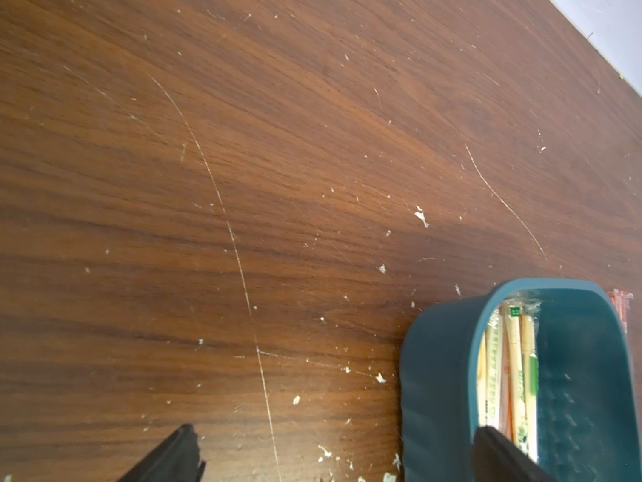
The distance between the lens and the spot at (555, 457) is 21 centimeters.
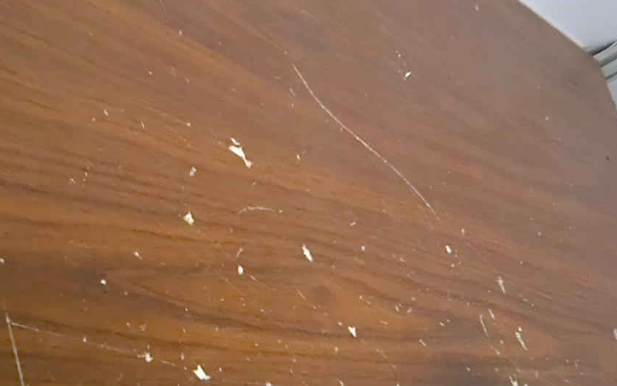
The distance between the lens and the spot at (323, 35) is 36 centimeters.
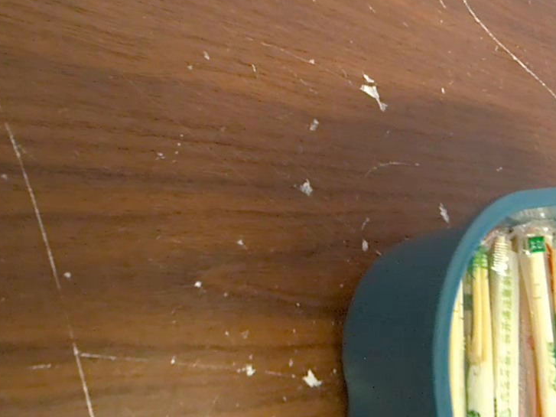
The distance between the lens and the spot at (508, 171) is 25 centimeters.
